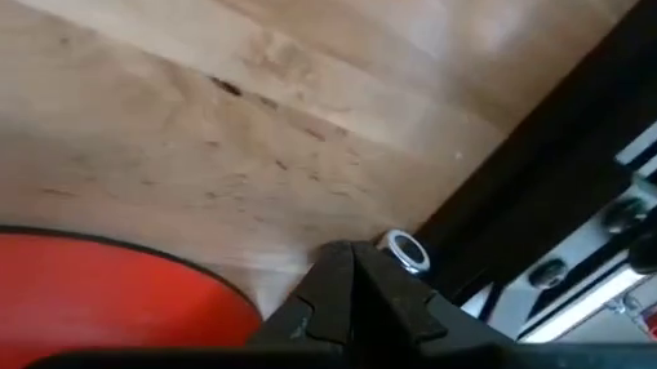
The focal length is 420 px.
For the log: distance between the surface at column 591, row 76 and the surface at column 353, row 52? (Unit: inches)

2.4 in.

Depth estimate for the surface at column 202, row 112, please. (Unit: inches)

3.2 in.

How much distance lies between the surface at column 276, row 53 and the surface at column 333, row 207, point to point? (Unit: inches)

2.0 in.

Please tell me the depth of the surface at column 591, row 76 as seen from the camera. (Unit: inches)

3.9 in.

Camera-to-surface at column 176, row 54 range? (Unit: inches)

2.8 in.

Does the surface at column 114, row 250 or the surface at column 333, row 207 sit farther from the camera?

The surface at column 333, row 207.

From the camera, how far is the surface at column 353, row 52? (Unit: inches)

3.1 in.

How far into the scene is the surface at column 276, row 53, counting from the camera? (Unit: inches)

2.9 in.

